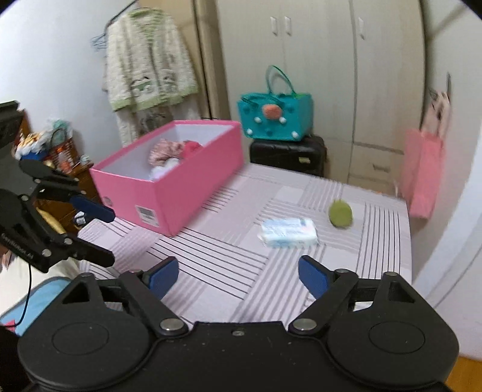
### After flipping this image so left swaps with right, is the green soft ball on the right or left?
left

### Which should you avoid if you want the smaller object, the green soft ball or the teal bag located at column 276, row 121?
the teal bag

